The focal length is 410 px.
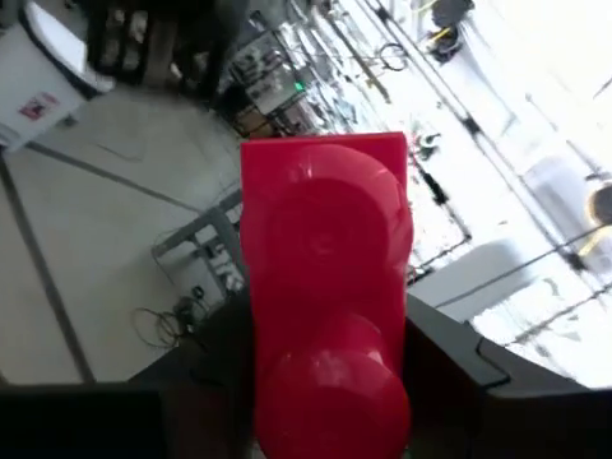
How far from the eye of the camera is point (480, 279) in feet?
11.55

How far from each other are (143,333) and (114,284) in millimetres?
293

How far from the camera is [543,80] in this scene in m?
3.48

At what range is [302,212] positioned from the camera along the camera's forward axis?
0.231ft

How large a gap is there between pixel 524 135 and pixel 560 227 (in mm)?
841

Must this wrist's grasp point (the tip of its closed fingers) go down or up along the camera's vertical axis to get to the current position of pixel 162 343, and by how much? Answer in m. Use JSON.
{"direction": "down", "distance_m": 0.594}

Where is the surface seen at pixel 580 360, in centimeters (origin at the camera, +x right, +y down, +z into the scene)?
(224.1, 106.9, 346.0)

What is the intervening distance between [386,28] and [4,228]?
371.9 centimetres

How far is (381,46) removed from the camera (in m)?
4.08

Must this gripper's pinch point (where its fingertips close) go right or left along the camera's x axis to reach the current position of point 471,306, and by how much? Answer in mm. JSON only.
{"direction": "right", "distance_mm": 1380}

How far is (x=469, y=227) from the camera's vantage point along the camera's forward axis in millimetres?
3779

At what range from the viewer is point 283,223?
0.233 feet

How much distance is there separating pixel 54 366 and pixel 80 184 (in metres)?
1.20

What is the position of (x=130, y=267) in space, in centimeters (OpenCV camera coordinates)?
(-100.5, 21.5, 229.2)

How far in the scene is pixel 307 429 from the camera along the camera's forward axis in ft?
0.23

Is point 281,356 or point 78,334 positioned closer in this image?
point 281,356

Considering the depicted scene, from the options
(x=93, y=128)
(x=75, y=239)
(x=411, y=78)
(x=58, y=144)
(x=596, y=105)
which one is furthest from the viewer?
(x=411, y=78)

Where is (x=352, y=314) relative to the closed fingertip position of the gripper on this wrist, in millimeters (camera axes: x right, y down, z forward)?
(4, -3, -33)

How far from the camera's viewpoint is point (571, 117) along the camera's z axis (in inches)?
132.96

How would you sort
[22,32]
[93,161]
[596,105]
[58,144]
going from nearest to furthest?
[22,32] < [58,144] < [93,161] < [596,105]

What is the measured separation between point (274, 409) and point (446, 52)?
4491mm

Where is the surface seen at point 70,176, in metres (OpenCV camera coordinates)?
(-1.342, -0.302, 2.257)

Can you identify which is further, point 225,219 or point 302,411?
point 225,219

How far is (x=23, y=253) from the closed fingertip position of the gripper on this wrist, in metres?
1.94

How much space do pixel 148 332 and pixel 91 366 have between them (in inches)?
18.42

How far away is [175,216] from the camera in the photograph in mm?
3203
